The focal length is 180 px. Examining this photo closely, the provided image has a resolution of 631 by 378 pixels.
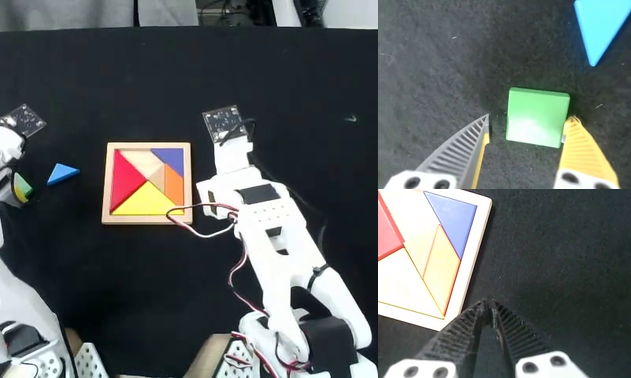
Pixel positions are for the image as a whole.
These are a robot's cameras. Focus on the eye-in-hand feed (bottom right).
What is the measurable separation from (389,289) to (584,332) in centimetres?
17.5

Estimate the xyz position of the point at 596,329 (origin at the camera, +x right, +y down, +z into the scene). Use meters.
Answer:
(0.078, 0.041, 0.159)

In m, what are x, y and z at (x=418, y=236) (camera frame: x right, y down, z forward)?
(-0.078, -0.041, 0.156)

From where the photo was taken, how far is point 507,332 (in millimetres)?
99

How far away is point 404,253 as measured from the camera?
6.11 inches

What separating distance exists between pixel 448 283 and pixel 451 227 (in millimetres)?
49

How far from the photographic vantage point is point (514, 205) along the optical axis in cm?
16.1

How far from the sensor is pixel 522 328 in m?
0.102

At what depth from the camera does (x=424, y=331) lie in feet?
0.510

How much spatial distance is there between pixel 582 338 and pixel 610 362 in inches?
1.30

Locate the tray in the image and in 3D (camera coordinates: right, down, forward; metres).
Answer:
(467, 264), at (-0.035, -0.017, 0.156)

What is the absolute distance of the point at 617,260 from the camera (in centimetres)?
16.2

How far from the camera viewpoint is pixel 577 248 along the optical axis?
16.1cm

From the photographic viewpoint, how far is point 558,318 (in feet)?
0.520
